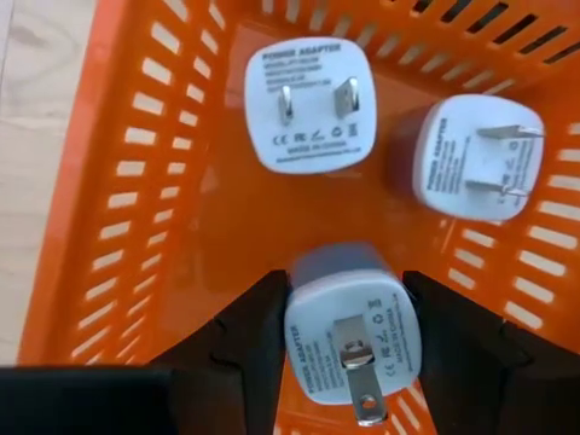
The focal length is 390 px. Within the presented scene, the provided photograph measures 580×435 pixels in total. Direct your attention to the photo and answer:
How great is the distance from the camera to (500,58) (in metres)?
0.097

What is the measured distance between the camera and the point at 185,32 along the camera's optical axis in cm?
8.9

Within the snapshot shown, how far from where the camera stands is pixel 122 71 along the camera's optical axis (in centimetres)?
7.3

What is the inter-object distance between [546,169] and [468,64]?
3.5cm

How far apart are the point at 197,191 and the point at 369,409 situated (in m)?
0.080

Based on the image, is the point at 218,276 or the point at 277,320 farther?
the point at 218,276

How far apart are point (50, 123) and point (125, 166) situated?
2.21 inches

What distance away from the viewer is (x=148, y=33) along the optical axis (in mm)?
76

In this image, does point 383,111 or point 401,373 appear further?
point 383,111

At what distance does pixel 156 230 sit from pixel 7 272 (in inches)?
2.32

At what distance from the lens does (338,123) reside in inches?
3.52

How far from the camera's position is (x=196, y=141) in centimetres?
11.6

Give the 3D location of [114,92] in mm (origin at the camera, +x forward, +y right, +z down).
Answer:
(73, -32, -23)

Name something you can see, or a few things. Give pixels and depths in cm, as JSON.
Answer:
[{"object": "white plug adapter", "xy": [348, 332], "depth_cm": 8.4}]

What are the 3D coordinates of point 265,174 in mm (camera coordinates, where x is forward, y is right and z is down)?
(126, -8, -14)

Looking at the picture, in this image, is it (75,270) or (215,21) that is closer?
(75,270)

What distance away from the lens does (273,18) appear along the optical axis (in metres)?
0.113

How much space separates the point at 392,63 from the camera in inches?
4.58
